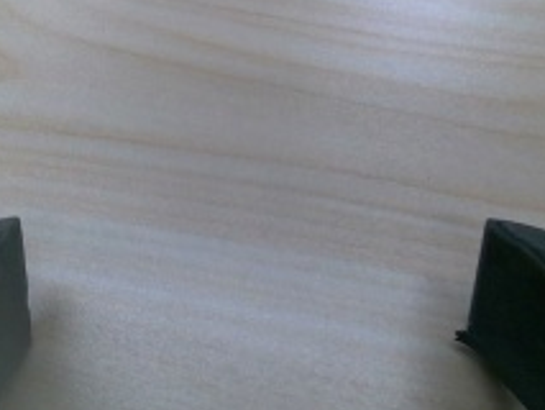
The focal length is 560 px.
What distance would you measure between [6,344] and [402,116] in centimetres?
10.5

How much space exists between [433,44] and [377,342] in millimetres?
84

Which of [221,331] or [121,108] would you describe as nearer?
[221,331]

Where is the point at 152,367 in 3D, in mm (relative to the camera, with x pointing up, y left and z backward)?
(-32, 24, -107)

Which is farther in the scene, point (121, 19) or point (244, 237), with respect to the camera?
point (121, 19)

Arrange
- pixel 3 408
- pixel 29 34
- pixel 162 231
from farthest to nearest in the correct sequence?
pixel 29 34, pixel 162 231, pixel 3 408

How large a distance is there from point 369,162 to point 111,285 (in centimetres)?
6.6

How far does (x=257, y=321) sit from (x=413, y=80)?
0.076 metres

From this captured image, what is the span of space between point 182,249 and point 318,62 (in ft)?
0.207

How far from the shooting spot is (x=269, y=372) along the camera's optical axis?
0.109 meters

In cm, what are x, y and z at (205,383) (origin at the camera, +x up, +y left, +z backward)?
(-3.5, 1.3, -10.7)

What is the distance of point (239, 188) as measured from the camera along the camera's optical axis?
5.03 inches

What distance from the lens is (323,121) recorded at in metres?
0.139

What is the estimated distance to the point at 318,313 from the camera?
0.381 ft

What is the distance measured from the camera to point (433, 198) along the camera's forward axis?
5.20 inches

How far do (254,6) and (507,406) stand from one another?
4.52 inches

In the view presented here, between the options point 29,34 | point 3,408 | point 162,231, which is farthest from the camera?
point 29,34

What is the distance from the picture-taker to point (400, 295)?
0.120m

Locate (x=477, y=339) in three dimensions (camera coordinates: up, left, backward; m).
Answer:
(-0.026, -0.039, -0.113)

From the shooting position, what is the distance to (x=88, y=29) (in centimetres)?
14.6

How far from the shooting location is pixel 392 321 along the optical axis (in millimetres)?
117

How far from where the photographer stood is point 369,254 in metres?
0.124

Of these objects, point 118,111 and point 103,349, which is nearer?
point 103,349
